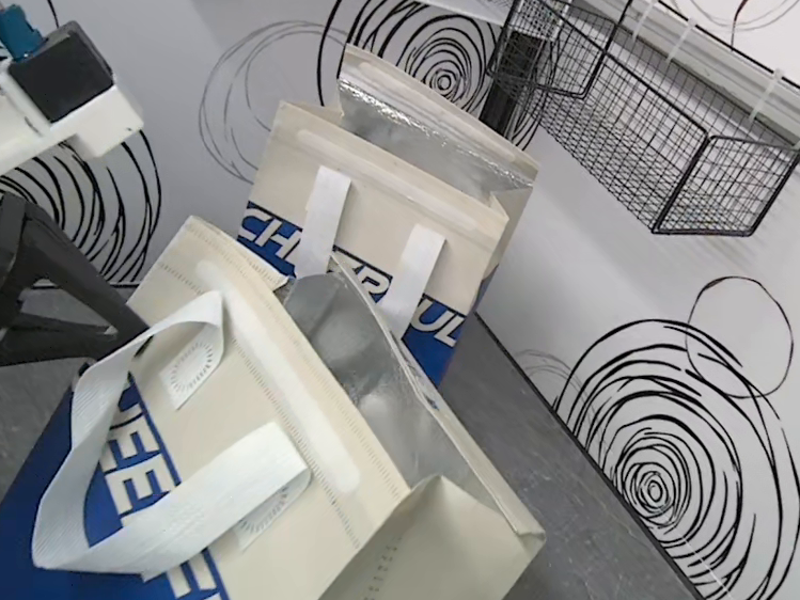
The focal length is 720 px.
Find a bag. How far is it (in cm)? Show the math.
Location: (344, 202)
Endpoints: (251, 192), (485, 285)
Size in pixels = √((485 - 251)² + (285 - 192)²) = 252 px
Actual size ≈ 19.8 cm
Depth = focal length × actual size / size in pixels = 720 × 19.8 / 252 = 56.6 cm
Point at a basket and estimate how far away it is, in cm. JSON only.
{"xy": [651, 105], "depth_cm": 76.0}
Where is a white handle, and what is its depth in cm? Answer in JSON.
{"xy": [259, 469], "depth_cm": 30.1}
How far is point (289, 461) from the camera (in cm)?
29.7
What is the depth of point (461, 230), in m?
0.550
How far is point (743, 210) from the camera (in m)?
0.661
